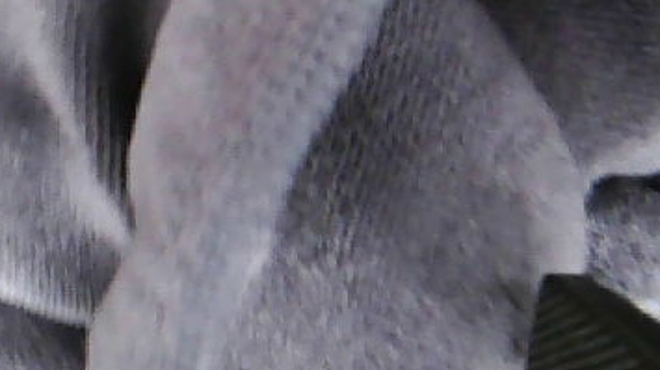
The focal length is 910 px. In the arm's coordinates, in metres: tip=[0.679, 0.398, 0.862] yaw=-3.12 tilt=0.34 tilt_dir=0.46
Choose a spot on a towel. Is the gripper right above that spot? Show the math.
Towel: pixel (398, 259)
Where the gripper would land: (208, 345)
Offset right in the image ≈ 0.022 m
Offset up in the image ≈ 0.001 m
Image right, in the arm's axes = (cos(yaw), sin(yaw)) = (cos(-3.12), sin(-3.12)) = (-1.000, -0.022)
Image up, in the arm's axes = (-sin(yaw), cos(yaw)) = (0.022, -1.000)
Move = offset right · image right + offset up · image up = 0.022 · (-1.000, -0.022) + 0.001 · (0.022, -1.000) = (-0.022, -0.001) m
Goal = tip + move = (0.679, 0.398) + (-0.022, -0.001) = (0.657, 0.397) m
Length of the move = √((-0.022)² + (-0.001)²) = 0.022 m
Lined up (within 0.02 m)? 0.022 ≥ 0.02, so no
